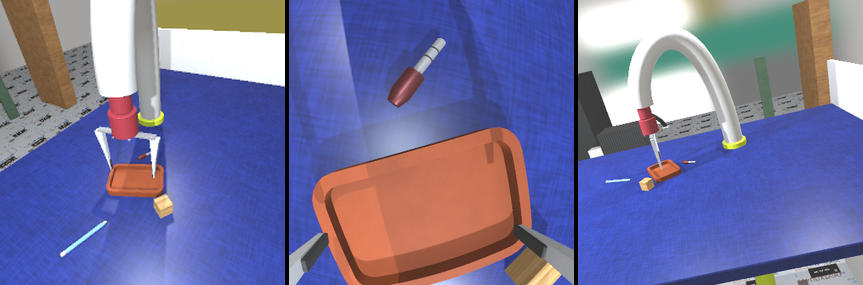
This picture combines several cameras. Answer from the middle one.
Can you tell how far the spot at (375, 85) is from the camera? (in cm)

12.0 centimetres

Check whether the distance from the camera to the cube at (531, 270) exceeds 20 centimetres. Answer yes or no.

no

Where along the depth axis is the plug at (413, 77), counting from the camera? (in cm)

11.1 centimetres

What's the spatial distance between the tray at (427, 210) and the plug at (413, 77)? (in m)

0.081 metres

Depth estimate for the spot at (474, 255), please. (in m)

0.124 metres

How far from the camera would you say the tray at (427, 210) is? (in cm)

12.4 centimetres

